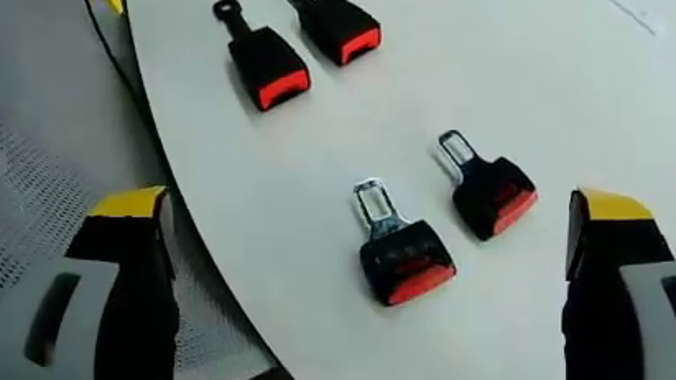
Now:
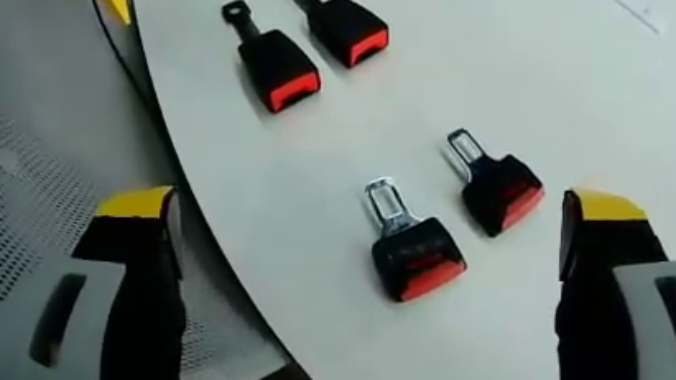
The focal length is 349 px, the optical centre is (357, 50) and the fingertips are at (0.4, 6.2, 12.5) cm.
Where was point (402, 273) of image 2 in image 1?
[390, 277]
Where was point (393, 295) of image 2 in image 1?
[381, 299]
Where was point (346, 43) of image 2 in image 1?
[337, 41]
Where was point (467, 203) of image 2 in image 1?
[458, 206]
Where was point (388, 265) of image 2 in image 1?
[376, 269]
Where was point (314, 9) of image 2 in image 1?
[306, 6]
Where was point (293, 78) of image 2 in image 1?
[283, 75]
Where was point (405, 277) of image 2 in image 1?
[393, 281]
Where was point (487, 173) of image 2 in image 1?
[479, 175]
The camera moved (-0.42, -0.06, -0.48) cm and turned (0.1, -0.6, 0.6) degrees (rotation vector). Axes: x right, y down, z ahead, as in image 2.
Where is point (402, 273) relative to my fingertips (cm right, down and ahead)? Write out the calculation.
In image 1: (390, 277)
Lens distortion: too large to triangulate
Depth ≈ 18.2 cm
Right of the camera ≈ 2.8 cm
Down from the camera ≈ 13.8 cm
Offset = (right, down, depth) - fingertips = (2.8, 13.8, 18.2) - (0.4, 6.2, 12.5) = (2.4, 7.6, 5.7) cm
Between the fingers? no
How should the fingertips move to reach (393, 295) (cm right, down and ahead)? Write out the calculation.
In image 1: (381, 299)
Lens distortion: too large to triangulate
Depth ≈ 18.3 cm
Right of the camera ≈ 2.3 cm
Down from the camera ≈ 15.8 cm
Offset = (right, down, depth) - fingertips = (2.3, 15.8, 18.3) - (0.4, 6.2, 12.5) = (1.9, 9.6, 5.8) cm
Between the fingers? no
